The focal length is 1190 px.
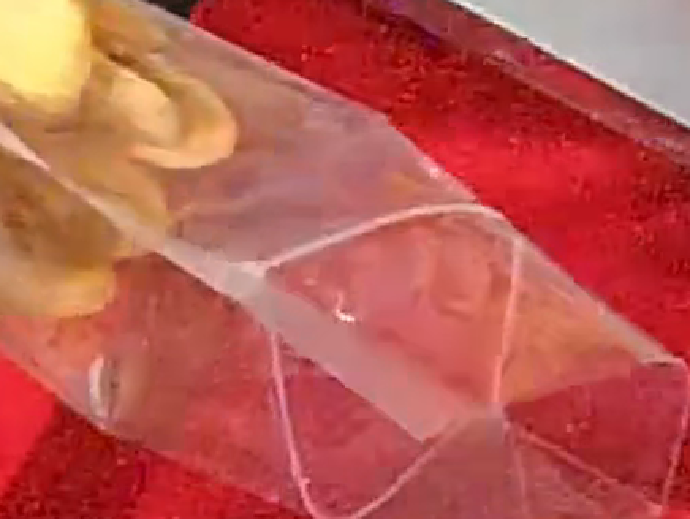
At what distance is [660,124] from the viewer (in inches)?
18.89

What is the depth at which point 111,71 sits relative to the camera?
0.37 m

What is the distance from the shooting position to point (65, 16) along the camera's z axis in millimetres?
360

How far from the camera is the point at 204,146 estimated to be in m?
0.39

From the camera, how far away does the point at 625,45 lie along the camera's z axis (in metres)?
0.47

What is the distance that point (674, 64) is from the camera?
47.1cm
